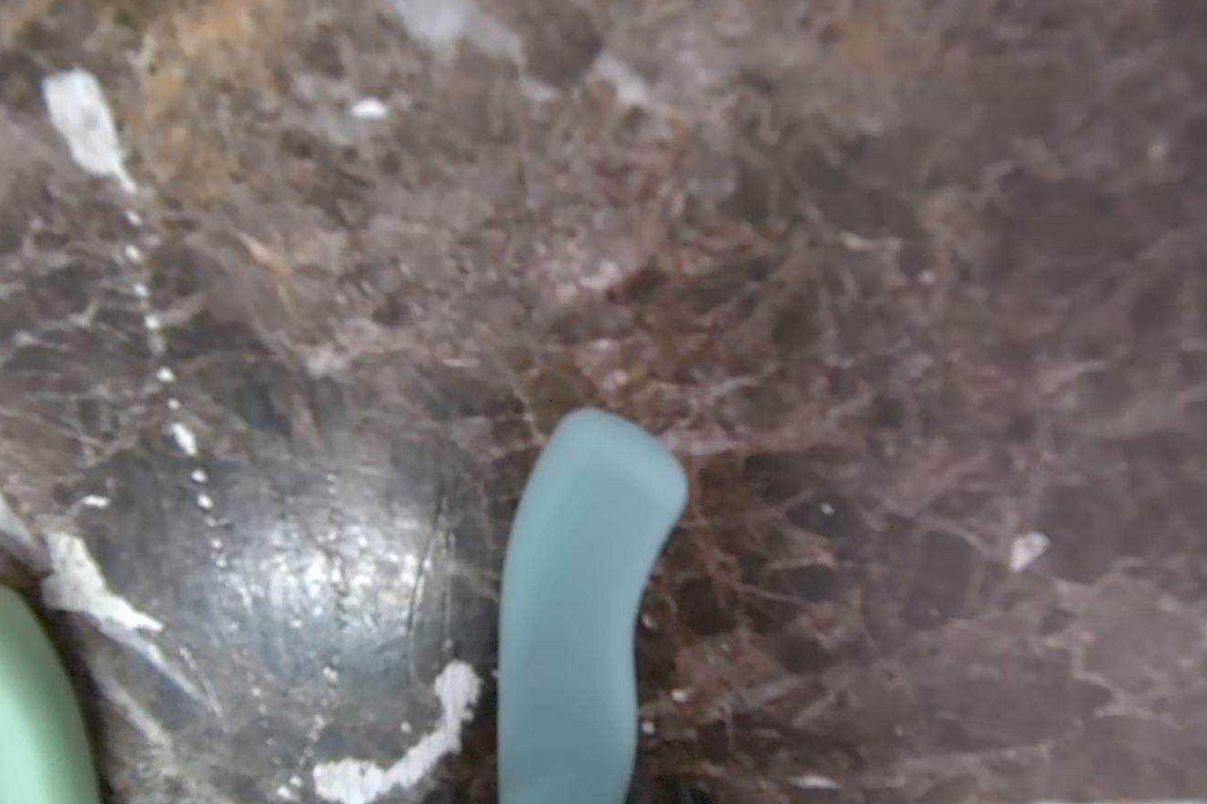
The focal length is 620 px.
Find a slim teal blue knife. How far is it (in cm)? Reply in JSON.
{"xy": [581, 589], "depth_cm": 7.3}
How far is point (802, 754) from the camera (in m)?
0.092
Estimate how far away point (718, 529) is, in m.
0.081
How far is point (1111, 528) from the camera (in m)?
0.079
